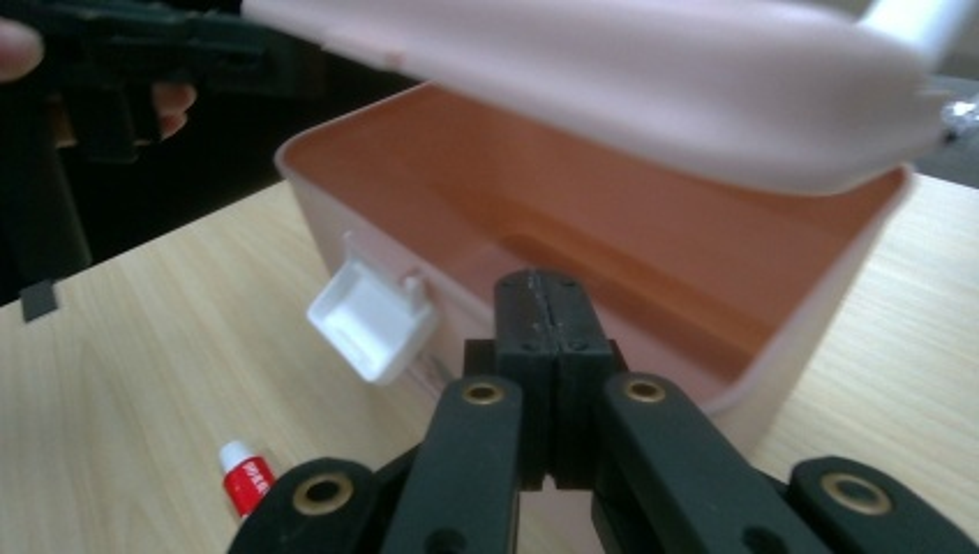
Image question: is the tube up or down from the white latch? down
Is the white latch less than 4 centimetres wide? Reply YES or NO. YES
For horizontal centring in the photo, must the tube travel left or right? right
